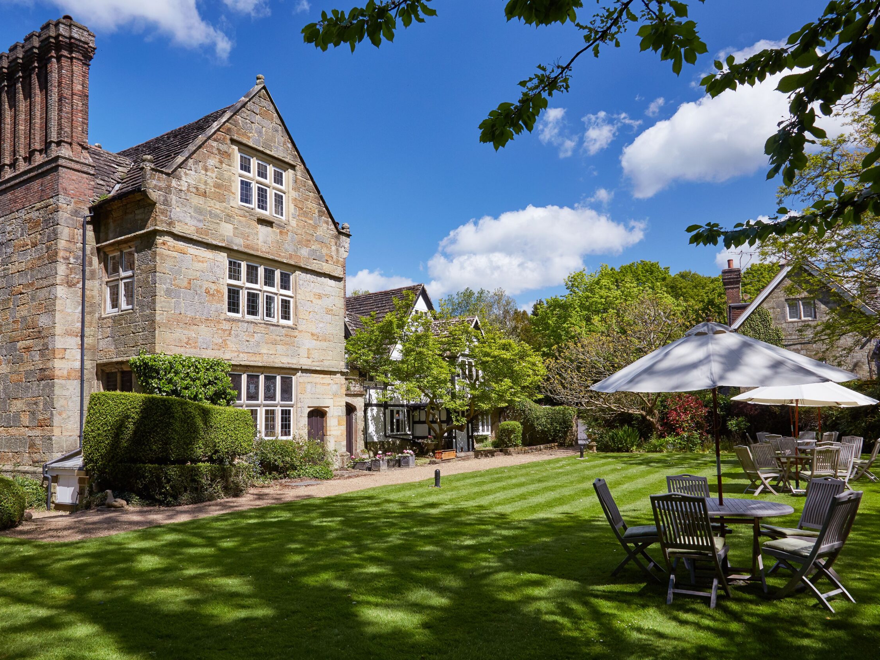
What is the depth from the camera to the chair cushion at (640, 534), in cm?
703.9
